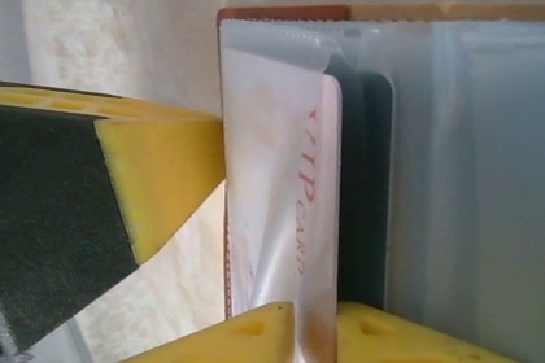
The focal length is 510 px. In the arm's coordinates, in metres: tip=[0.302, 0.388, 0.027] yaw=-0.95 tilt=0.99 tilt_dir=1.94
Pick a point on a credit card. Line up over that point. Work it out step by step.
Credit card: at (287, 192)
Where the gripper would land: (315, 326)
Error right in the picture ≈ -0.011 m
Error up in the picture ≈ 0.022 m
Picture right, in the arm's axes = (cos(yaw), sin(yaw)) = (cos(-0.95), sin(-0.95)) = (0.582, -0.813)
Picture up, in the arm's axes = (-sin(yaw), cos(yaw)) = (0.813, 0.582)
Move = error right × picture right + error up × picture up = -0.011 × (0.582, -0.813) + 0.022 × (0.813, 0.582) = (0.011, 0.022) m
New position = tip + move = (0.302, 0.388) + (0.011, 0.022) = (0.313, 0.410) m
Distance to move = √(0.011² + 0.022²) = 0.025 m
Lined up already (within 0.02 m)? 0.025 ≥ 0.02, so no
